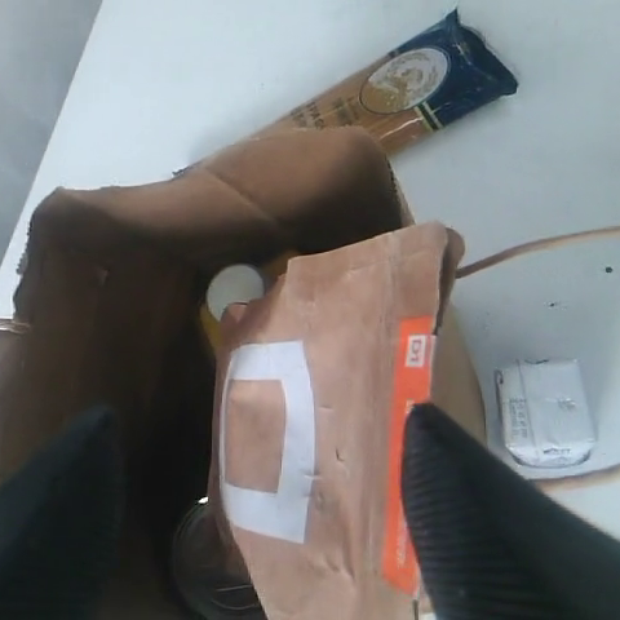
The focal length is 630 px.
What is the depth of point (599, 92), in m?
0.484
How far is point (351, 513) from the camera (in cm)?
19.6
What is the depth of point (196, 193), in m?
0.305
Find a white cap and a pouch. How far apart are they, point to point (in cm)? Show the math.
White cap: at (231, 288), depth ≈ 36.5 cm
Pouch: at (339, 479), depth ≈ 20.5 cm
Difference in the image plane ≈ 7.1 cm
Depth difference = 36.5 - 20.5 = 16.0 cm
Distance = sqrt(difference in the image plane^2 + depth difference^2) = sqrt(7.1^2 + 16.0^2) = 17.5 cm
